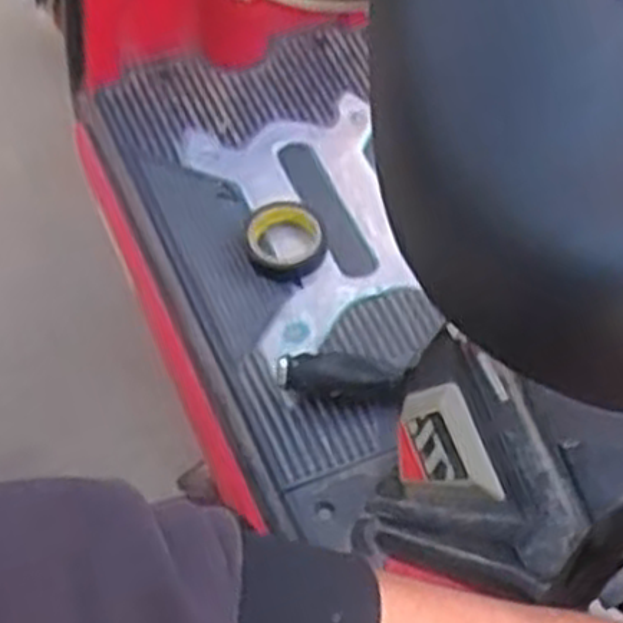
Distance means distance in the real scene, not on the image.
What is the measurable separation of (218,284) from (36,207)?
1.934ft

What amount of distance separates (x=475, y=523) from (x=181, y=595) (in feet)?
0.816

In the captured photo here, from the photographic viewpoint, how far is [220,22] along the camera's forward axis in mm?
859

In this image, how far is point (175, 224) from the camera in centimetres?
80.5

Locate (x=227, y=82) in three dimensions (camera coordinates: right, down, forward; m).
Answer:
(-0.066, -0.184, 0.877)

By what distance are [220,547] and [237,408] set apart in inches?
15.76

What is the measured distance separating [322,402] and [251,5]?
339 mm

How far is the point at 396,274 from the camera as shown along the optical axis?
77.4 centimetres

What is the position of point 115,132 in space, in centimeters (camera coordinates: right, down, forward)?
(-15.1, -13.7, 84.7)

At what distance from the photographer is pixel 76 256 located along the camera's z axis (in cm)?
132.2

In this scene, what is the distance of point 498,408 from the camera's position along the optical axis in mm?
508

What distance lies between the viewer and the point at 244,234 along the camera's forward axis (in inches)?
30.87

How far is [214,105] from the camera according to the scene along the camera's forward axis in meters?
0.867

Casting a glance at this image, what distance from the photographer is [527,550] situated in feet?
1.530

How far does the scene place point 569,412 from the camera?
50.0 centimetres

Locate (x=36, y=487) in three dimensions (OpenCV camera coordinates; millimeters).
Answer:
(-81, 53, 310)
